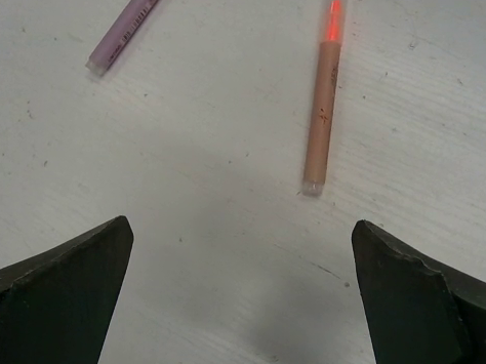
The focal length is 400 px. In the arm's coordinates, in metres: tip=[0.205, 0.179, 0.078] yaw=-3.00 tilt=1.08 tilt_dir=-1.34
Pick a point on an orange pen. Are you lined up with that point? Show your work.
Orange pen: at (335, 2)
Going straight down, the gripper lands at: (264, 240)
Error right in the picture ≈ 0.039 m
Error up in the picture ≈ 0.128 m
Picture right, in the arm's axes = (cos(yaw), sin(yaw)) = (cos(-3.00), sin(-3.00)) = (-0.990, -0.141)
Picture up, in the arm's axes = (-sin(yaw), cos(yaw)) = (0.141, -0.990)
Move = error right × picture right + error up × picture up = 0.039 × (-0.990, -0.141) + 0.128 × (0.141, -0.990) = (-0.021, -0.132) m
Goal = tip + move = (0.205, 0.179) + (-0.021, -0.132) = (0.184, 0.047) m
Distance to move = √((-0.021)² + (-0.132)²) = 0.134 m
Lined up (within 0.02 m)? 0.134 ≥ 0.02, so no
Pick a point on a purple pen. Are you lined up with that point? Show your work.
Purple pen: at (115, 48)
Going straight down, the gripper lands at: (264, 240)
Error right in the picture ≈ -0.087 m
Error up in the picture ≈ 0.110 m
Picture right, in the arm's axes = (cos(yaw), sin(yaw)) = (cos(-3.00), sin(-3.00)) = (-0.990, -0.141)
Picture up, in the arm's axes = (-sin(yaw), cos(yaw)) = (0.141, -0.990)
Move = error right × picture right + error up × picture up = -0.087 × (-0.990, -0.141) + 0.110 × (0.141, -0.990) = (0.102, -0.097) m
Goal = tip + move = (0.205, 0.179) + (0.102, -0.097) = (0.307, 0.082) m
Distance to move = √(0.102² + (-0.097)²) = 0.141 m
Lined up (within 0.02 m)? 0.141 ≥ 0.02, so no
